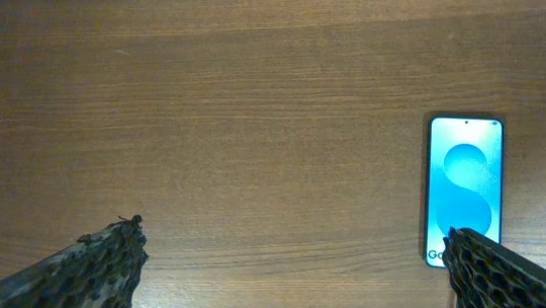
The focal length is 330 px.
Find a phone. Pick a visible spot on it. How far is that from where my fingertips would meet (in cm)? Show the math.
Where the fingertips would meet: pixel (297, 242), depth ≈ 9.5 cm
Phone: pixel (465, 139), depth ≈ 34.4 cm
Ahead = object depth - fingertip depth = 34.4 - 9.5 = 24.9 cm
Right of the fingertips ≈ 17.4 cm
Down from the fingertips ≈ -2.0 cm
Straight-line distance = sqrt(ahead^2 + right^2 + down^2) = sqrt(24.9^2 + 17.4^2 + (-2.0)^2) = 30.4 cm
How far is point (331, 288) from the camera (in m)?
0.355
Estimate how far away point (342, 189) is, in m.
0.360
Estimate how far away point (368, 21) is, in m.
0.369
